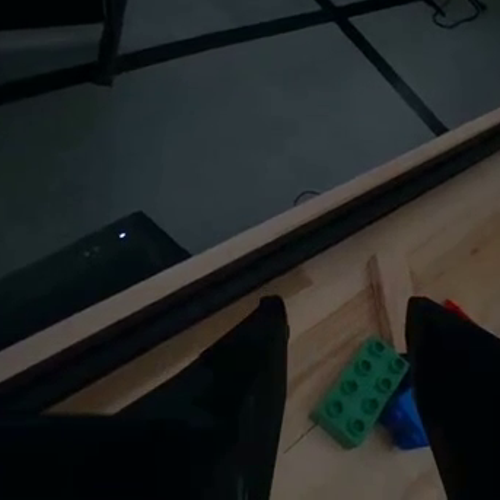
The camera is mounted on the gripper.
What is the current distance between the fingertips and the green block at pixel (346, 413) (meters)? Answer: 0.186 m
